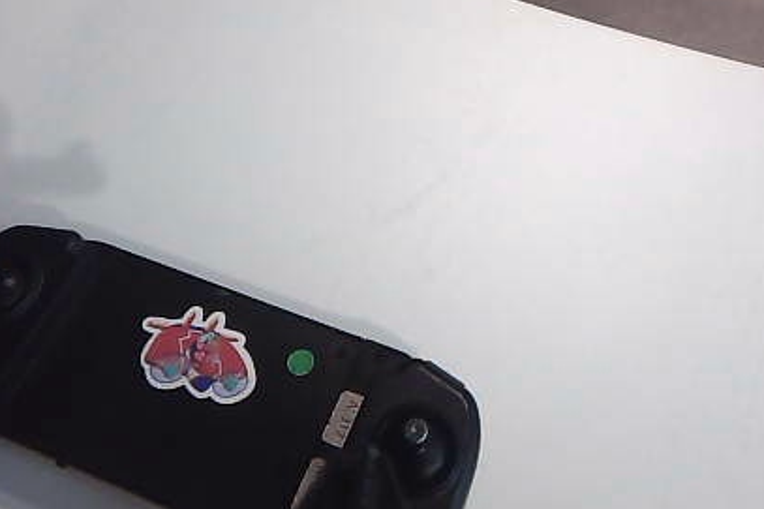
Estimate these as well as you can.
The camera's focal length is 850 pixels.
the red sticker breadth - 3.0 cm
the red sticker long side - 4.3 cm
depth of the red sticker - 32.6 cm
